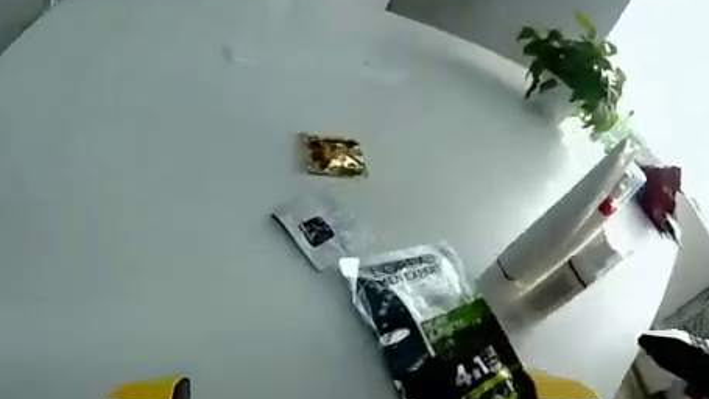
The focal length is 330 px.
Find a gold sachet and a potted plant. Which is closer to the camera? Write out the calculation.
Gold sachet: at (334, 155), depth ≈ 33.1 cm
Potted plant: at (578, 67), depth ≈ 66.7 cm
Comparison: 33.1 < 66.7
Answer: gold sachet
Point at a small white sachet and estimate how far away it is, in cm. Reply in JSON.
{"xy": [315, 231], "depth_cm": 26.2}
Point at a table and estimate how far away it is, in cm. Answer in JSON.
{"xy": [83, 200], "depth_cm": 19.8}
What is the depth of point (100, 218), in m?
0.197
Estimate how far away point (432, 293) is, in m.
0.259
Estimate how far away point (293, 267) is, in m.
0.236
